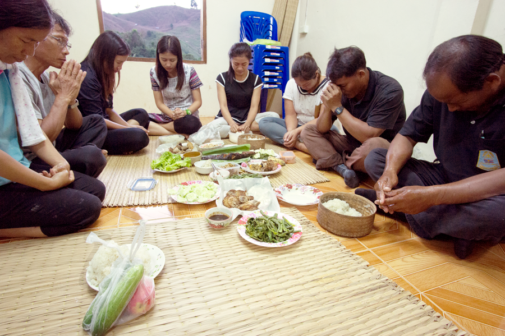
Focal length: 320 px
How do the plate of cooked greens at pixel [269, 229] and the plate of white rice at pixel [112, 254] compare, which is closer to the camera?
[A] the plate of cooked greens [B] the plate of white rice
B
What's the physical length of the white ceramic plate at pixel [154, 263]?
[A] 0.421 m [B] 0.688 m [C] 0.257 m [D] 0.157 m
C
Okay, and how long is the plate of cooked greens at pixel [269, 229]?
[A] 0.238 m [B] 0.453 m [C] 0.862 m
A
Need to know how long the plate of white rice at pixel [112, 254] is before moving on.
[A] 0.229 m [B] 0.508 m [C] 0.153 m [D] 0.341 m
A
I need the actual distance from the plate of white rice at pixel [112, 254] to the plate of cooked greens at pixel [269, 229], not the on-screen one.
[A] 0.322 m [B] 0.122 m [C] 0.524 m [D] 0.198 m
C
